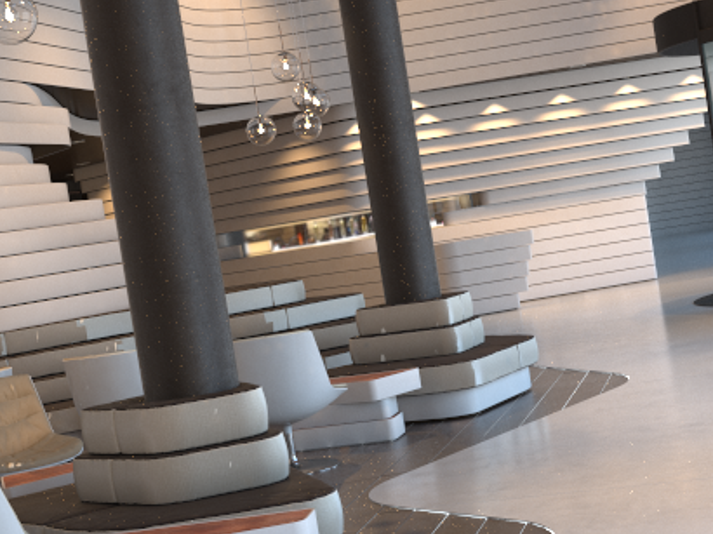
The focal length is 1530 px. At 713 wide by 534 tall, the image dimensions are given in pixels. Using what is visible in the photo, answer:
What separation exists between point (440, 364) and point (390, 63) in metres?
2.07

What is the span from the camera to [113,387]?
870 cm

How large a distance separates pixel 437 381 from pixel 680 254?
16353 millimetres

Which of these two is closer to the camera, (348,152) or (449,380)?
(449,380)

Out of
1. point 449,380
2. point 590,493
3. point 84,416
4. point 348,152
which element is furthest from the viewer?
point 348,152

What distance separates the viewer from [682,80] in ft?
62.7

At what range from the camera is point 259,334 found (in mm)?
11551

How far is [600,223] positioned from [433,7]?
3669mm

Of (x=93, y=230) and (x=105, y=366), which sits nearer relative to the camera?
(x=105, y=366)

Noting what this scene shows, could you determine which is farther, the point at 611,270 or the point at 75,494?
the point at 611,270

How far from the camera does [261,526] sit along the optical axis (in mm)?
4805

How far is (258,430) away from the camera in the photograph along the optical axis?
5709mm

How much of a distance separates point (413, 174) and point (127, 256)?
14.6 feet

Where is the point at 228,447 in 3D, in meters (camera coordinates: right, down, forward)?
(-0.47, 0.66, 5.60)

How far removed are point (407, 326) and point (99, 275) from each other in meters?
2.78

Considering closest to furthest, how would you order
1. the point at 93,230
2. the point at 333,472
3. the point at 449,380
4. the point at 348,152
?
the point at 333,472
the point at 449,380
the point at 93,230
the point at 348,152

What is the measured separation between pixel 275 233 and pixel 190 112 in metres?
14.3

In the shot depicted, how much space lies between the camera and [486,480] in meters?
7.06

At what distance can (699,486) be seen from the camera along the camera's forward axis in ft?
20.4

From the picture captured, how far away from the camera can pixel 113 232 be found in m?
11.9

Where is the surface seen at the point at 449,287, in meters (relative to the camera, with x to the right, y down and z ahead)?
(1.09, 0.25, 18.07)

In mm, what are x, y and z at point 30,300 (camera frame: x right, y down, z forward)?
(-2376, 242, 11073)

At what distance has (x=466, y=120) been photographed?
61.3 feet
